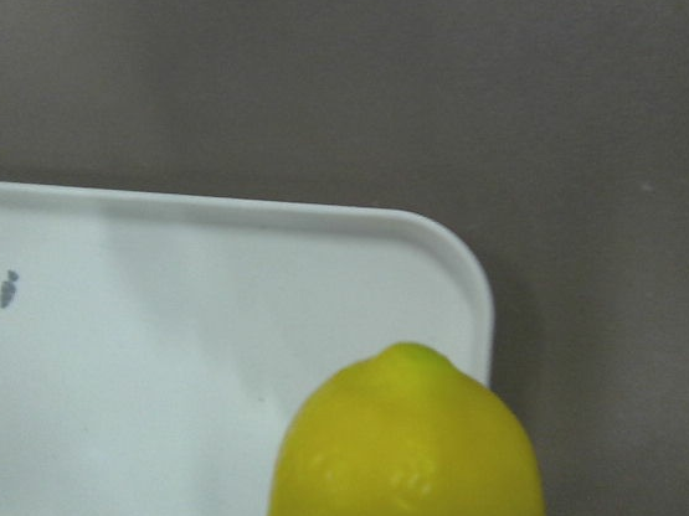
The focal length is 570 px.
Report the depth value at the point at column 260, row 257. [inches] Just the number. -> 8.4
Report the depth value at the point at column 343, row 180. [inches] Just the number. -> 8.1
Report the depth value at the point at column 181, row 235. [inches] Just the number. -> 8.6
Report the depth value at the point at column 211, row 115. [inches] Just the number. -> 8.4
